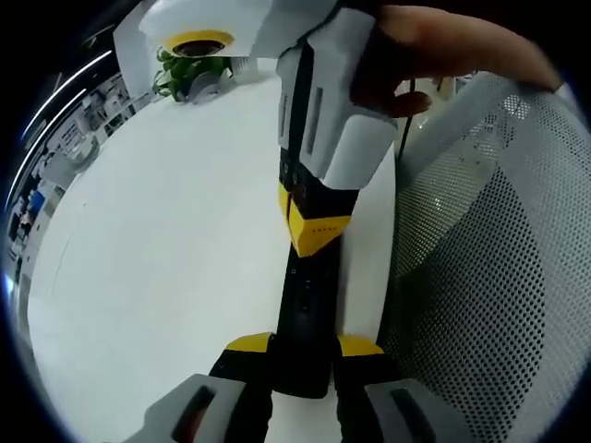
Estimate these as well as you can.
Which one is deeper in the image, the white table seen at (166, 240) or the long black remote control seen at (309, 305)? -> the white table
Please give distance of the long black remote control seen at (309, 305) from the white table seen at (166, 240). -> ~0.159 meters
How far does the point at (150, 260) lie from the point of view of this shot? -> ~0.153 meters
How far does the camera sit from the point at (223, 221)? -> ~0.175 meters
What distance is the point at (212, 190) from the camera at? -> ~0.197 meters
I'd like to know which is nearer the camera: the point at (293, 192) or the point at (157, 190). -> the point at (293, 192)
